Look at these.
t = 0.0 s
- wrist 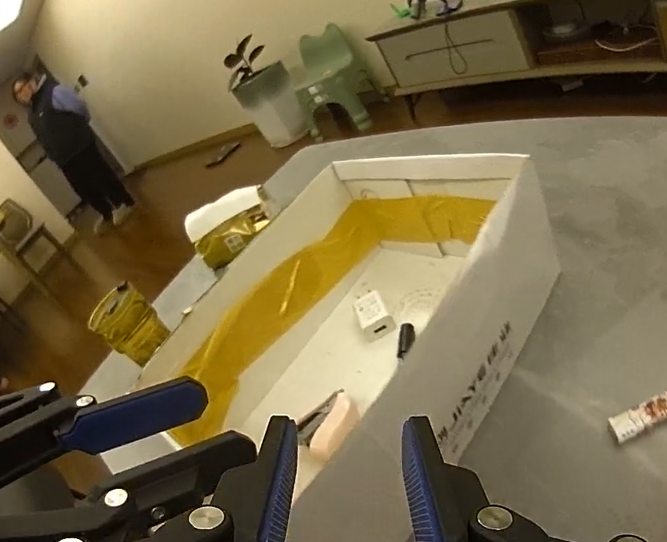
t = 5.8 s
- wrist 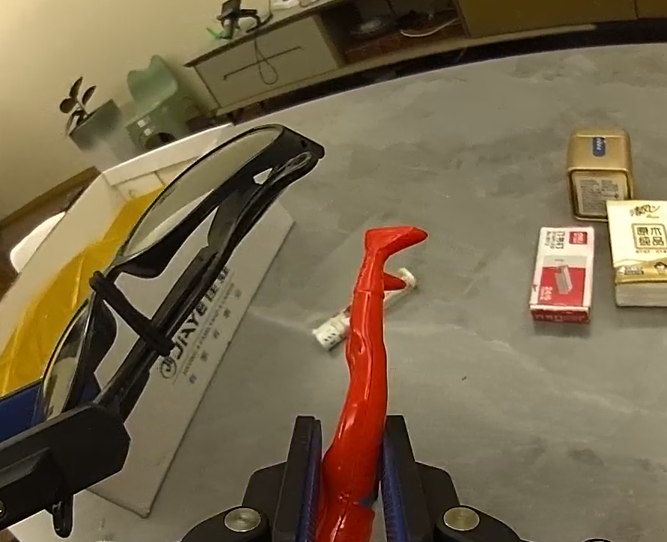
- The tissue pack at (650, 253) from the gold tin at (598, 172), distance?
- Approximately 0.07 metres.
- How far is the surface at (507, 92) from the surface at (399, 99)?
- About 0.15 metres, straight-line.
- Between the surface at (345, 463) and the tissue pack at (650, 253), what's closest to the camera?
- The surface at (345, 463) is the nearer one.
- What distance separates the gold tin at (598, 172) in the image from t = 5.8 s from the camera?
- It's about 0.26 metres away.
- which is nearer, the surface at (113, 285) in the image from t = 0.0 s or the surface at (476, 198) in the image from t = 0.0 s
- Closer: the surface at (476, 198) in the image from t = 0.0 s
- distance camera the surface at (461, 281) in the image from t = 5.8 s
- It's roughly 0.31 metres from the lens.
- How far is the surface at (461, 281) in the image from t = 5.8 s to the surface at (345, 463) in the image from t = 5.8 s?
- About 0.23 metres, straight-line.
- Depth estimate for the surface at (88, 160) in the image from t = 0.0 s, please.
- Roughly 3.27 metres.
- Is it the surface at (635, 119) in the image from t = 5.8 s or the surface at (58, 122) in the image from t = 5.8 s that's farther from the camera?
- That's the surface at (58, 122) in the image from t = 5.8 s.
